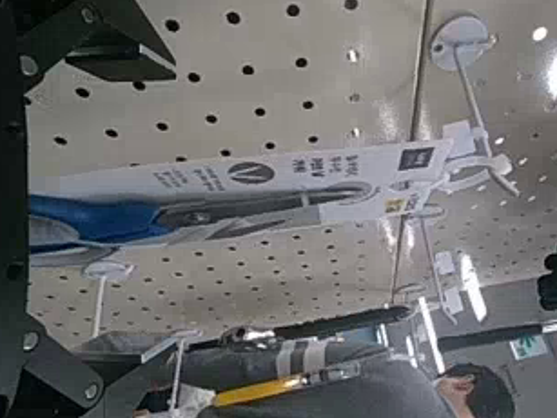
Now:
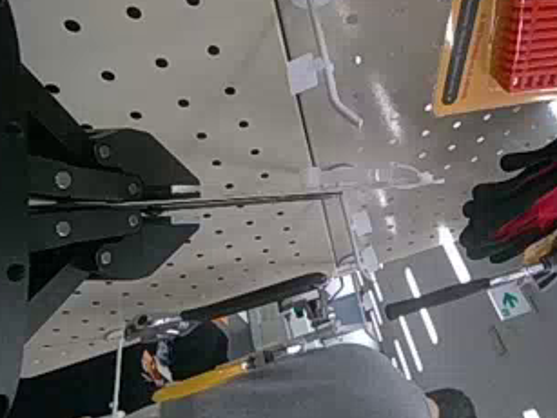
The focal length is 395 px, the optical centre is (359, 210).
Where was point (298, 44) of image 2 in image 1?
[427, 99]
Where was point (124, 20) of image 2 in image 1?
[290, 68]
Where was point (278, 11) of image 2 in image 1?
[419, 69]
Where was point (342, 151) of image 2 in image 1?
[433, 192]
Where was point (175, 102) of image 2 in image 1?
[306, 138]
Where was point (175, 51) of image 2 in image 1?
[322, 96]
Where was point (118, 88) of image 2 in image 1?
[264, 122]
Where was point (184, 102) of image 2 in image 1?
[313, 138]
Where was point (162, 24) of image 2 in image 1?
[320, 74]
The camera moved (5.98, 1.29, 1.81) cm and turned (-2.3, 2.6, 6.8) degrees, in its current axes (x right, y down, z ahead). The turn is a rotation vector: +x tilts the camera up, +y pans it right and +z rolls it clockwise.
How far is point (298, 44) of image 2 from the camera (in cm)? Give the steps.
Same point in image 1: (427, 99)
Lens distortion: small
Corrected for the turn = (427, 99) rotated by (2.3, -2.6, -6.8) degrees = (395, 76)
Shift in x = 395 - 298 = 97 px
Pixels from centre = 395 - 359 = 36 px
Depth = (focal length * move right - pixels from centre * move ahead) / shift = (395 * 5.98 - 36 * 1.81) / 97 = (2362.1 - 65.16) / 97 = 2296.94 / 97 = 23.7 cm
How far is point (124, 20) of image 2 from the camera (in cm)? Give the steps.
Same point in image 1: (290, 68)
Lens distortion: small
Corrected for the turn = (290, 68) rotated by (2.3, -2.6, -6.8) degrees = (252, 59)
Shift in x = 252 - 124 = 128 px
Pixels from centre = 252 - 359 = -107 px
Depth = (focal length * move right - pixels from centre * move ahead) / shift = (395 * 5.98 - (-107) * 1.81) / 128 = (2362.1 - (-193.67)) / 128 = 2555.77 / 128 = 20.0 cm
